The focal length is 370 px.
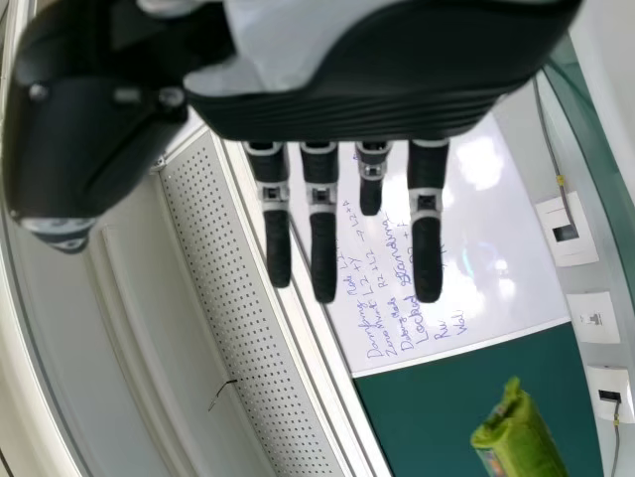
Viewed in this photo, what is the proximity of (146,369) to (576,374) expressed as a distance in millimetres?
1439

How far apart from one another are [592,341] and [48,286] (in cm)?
161.3

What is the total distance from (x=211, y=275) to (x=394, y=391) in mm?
921

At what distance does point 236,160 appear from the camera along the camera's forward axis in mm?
1344

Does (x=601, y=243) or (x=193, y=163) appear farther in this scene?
(x=193, y=163)

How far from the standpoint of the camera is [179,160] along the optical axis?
1.572m

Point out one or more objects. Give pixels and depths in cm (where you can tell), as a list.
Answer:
- perforated panel (233,288): 148.3 cm
- green biscuit packet (521,441)
- whiteboard (486,249): 87.4 cm

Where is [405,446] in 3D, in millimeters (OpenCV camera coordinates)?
(209, 646, 1053)

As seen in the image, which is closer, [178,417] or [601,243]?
[601,243]

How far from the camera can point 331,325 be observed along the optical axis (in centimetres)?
119.5

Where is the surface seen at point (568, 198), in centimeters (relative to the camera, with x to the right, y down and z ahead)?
(45.6, -8.1, 66.0)

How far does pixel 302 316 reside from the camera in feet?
4.084

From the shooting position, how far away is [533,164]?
72.4 cm

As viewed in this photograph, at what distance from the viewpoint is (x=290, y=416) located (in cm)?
137.5

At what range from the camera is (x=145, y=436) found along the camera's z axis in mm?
1173

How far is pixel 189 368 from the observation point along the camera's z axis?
145.8 centimetres

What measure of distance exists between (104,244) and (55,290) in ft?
0.981

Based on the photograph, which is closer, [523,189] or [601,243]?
[601,243]
